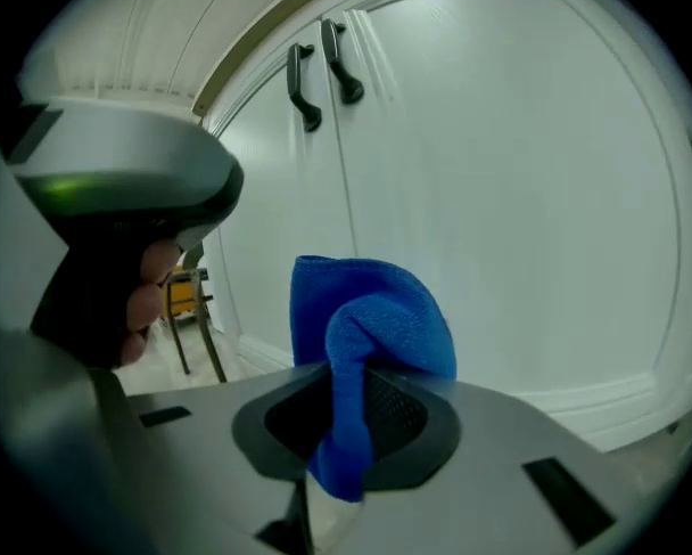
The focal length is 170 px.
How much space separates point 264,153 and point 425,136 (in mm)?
154

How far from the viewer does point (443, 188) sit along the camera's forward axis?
7.8 centimetres

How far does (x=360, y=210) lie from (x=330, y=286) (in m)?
0.052

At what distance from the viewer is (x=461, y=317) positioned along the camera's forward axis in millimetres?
86

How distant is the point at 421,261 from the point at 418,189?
4.0cm

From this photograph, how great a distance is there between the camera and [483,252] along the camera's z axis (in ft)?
0.244

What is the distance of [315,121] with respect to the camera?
0.102 metres

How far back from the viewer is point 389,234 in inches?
3.89

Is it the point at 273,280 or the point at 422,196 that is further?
the point at 273,280

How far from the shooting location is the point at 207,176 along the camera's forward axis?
1.47 inches

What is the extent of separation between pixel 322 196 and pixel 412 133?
72mm

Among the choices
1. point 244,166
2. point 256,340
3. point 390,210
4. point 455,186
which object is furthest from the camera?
point 256,340

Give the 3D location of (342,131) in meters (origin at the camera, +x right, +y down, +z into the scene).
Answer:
(-0.003, -0.101, 0.098)

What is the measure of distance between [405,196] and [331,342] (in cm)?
9.2

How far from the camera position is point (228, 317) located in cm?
26.9

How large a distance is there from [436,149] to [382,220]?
0.166ft

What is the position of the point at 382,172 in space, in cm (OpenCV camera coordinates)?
(2.2, -6.3, 9.2)

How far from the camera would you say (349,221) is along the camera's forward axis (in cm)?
11.0

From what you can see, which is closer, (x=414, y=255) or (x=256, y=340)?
(x=414, y=255)

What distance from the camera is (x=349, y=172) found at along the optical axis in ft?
0.336

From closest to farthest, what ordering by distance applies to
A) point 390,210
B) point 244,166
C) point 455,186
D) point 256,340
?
1. point 455,186
2. point 390,210
3. point 244,166
4. point 256,340

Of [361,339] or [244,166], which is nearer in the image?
[361,339]

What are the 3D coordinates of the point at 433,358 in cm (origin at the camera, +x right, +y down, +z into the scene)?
(4.7, 4.4, 8.2)
